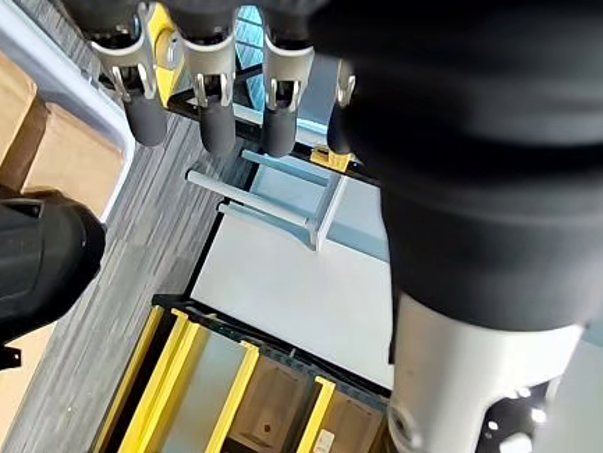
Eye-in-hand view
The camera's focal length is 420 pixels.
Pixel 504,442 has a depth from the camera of eleven centimetres.
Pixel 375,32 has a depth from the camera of seven centimetres.
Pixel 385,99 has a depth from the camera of eight centimetres.
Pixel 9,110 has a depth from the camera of thirty centimetres.
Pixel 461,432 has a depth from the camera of twelve centimetres.
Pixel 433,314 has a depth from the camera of ten centimetres.
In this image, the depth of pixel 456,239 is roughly nine centimetres.
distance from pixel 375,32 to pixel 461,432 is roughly ten centimetres
